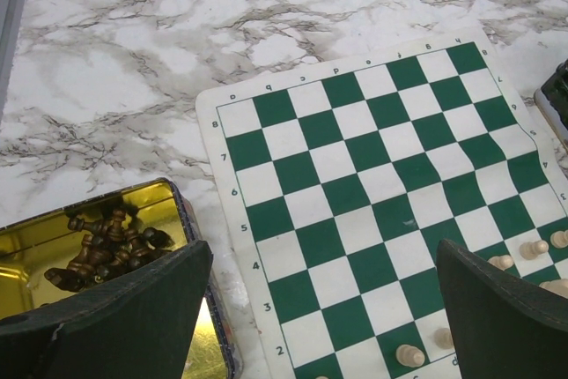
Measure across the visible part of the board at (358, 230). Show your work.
True size ≈ 33.2 cm
Endpoints: (239, 266), (559, 170)
Size in the image = √((559 − 239)² + (266 − 170)²) = 334 px
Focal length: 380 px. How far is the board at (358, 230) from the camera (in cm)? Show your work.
Distance = focal length × true size ÷ size in the image = 380 × 33.2 ÷ 334 = 37.8 cm
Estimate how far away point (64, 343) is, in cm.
7.0
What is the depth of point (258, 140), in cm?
37.5
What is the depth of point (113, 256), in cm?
31.4
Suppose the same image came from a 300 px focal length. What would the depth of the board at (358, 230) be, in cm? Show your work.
Distance = focal length × true size ÷ size in the image = 300 × 33.2 ÷ 334 = 29.8 cm
